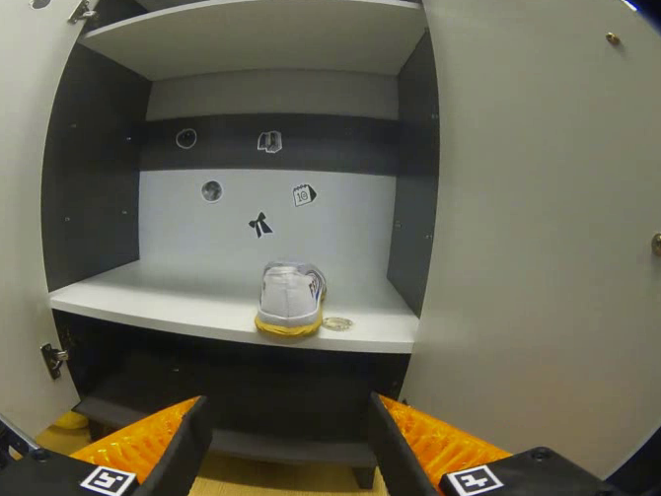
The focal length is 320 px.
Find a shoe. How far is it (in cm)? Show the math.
Position in the image: (291, 303)
Endpoints: (261, 295), (321, 303)
Apparent size = √((321 - 261)² + (303 - 295)²) = 61 px
Actual size ≈ 6.1 cm
Depth = focal length · actual size / apparent size = 320 · 6.1 / 61 = 32.0 cm
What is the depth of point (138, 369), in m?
0.504
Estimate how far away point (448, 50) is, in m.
0.195
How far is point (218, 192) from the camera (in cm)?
55.1
